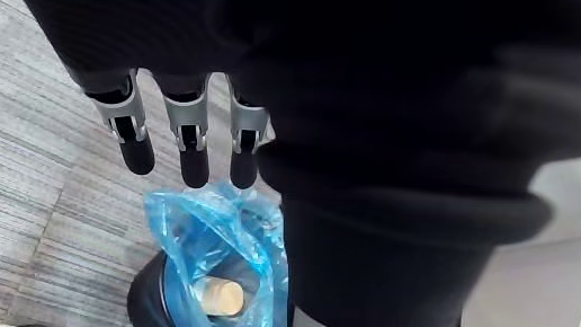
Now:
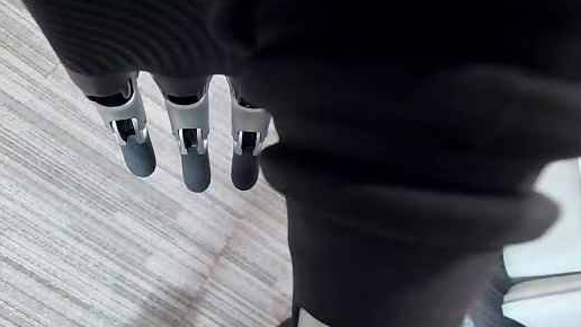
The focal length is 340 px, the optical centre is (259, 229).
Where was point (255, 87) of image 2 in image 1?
on the gripper
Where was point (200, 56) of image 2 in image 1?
on the gripper
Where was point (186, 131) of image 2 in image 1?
on the gripper
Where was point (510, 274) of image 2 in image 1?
hidden
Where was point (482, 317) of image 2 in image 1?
hidden
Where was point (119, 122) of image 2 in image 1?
on the gripper
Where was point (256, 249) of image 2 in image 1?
[98, 199]
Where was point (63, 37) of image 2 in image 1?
on the gripper
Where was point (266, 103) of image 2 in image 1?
on the gripper
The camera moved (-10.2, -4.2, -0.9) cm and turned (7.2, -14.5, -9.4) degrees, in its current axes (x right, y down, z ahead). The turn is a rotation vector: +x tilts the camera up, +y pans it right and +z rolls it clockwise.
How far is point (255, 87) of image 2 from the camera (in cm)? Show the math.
Match in image 1: it moves with the camera, so can't triangulate
Depth by eye ≈ 6.3 cm
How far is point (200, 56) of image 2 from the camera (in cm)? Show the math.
Match in image 1: it moves with the camera, so can't triangulate
Depth by eye ≈ 7.4 cm
